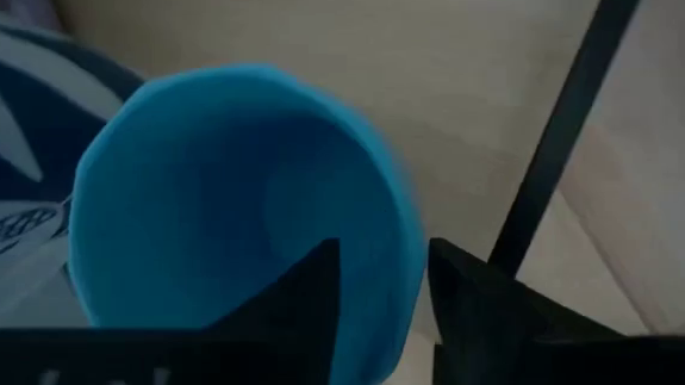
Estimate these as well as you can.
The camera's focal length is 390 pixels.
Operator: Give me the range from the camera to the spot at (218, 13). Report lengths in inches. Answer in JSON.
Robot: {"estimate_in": 7.0}
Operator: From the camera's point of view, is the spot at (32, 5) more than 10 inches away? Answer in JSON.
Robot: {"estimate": false}
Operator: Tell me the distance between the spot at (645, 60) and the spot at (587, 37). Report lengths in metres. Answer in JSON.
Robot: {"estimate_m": 0.206}
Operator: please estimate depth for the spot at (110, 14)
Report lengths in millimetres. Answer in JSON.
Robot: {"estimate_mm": 190}
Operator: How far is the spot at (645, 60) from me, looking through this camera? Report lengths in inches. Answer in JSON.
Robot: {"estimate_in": 10.4}
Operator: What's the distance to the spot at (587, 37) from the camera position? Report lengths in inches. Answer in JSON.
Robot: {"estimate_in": 4.6}
